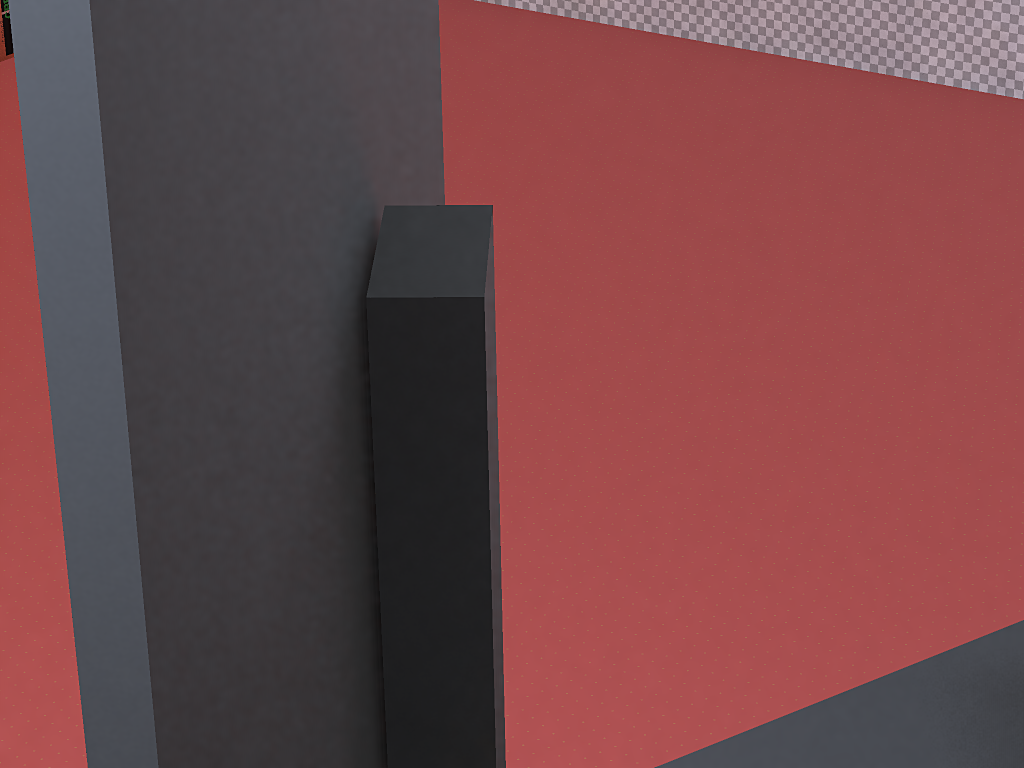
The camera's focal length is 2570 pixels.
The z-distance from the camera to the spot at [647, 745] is 2.21 m.
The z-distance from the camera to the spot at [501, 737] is 0.63 m.
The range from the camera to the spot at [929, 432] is 2.76 m.
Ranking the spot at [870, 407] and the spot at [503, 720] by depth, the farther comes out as the spot at [870, 407].
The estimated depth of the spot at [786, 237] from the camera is 3.29 m.
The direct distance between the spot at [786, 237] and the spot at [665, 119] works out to 0.49 m.
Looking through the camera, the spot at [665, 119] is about 3.72 m away.
